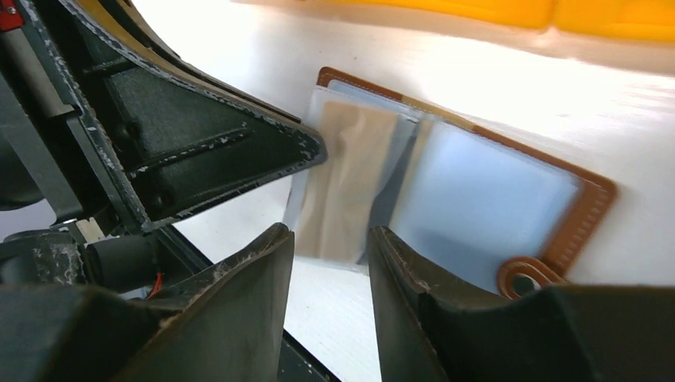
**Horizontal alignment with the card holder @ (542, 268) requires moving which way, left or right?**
right

